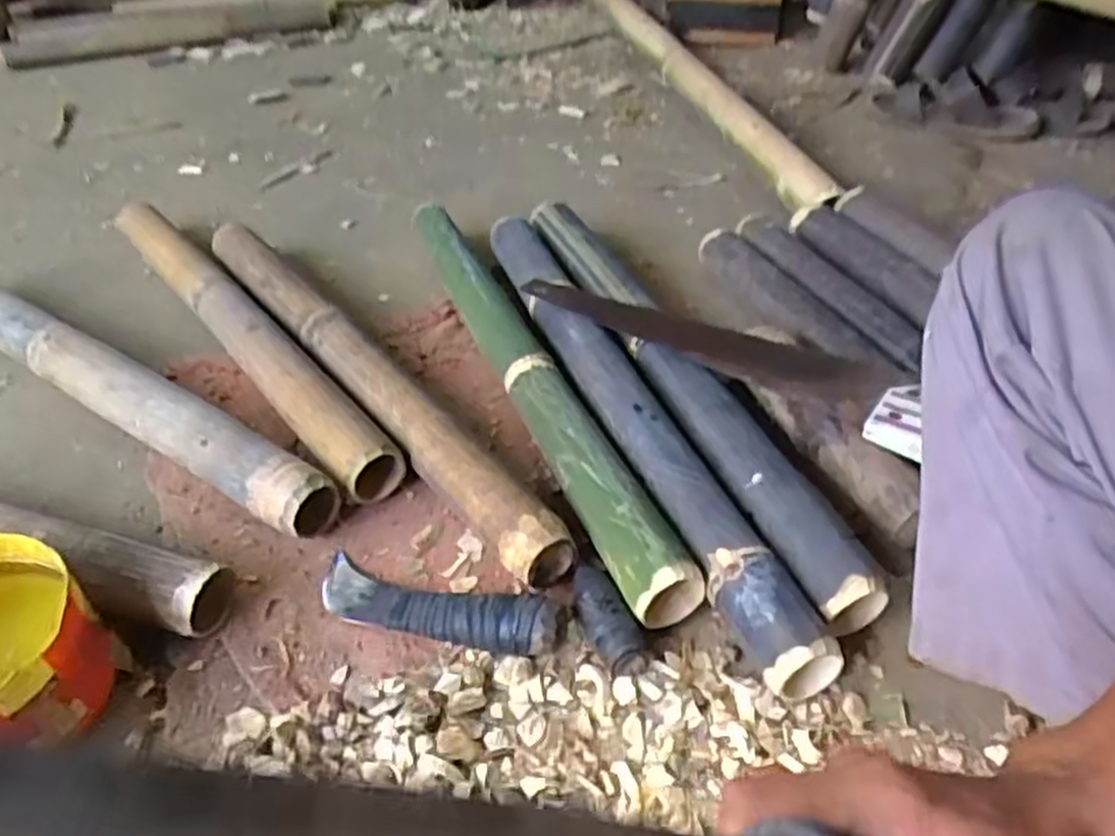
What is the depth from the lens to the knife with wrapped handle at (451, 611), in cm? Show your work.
Edge pixels: (322, 583), (557, 634)
Real size parallel to the image plane ≈ 18.5 cm
Size in the image = sqrt((557 - 322)^2 + (634 - 583)^2) = 240 px
Focal length ≈ 800 px
Depth = focal length * real size / size in the image = 800 * 18.5 / 240 = 61.7 cm
